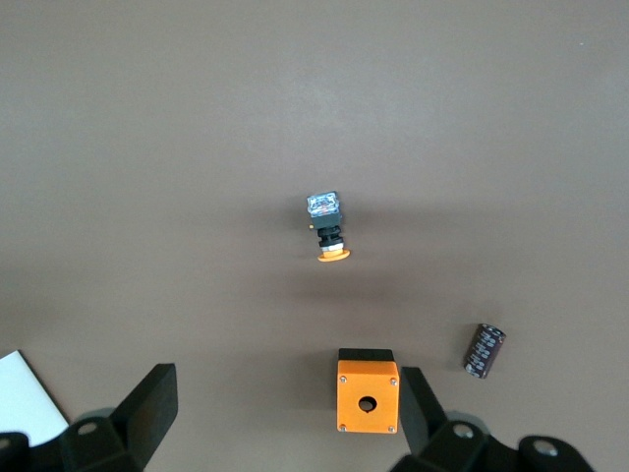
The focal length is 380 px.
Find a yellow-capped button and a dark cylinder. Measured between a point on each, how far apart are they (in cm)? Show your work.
Yellow-capped button: at (327, 231), depth ≈ 44.7 cm
Dark cylinder: at (485, 350), depth ≈ 46.5 cm
Offset across the image ≈ 24.3 cm
Depth offset = 46.5 - 44.7 = 1.8 cm
Straight-line distance = sqrt(offset across the image^2 + depth offset^2) = sqrt(24.3^2 + 1.8^2) = 24.4 cm
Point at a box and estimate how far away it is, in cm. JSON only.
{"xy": [368, 396], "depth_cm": 45.6}
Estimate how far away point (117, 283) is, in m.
0.508
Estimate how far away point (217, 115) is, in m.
0.453
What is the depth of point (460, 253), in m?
0.467
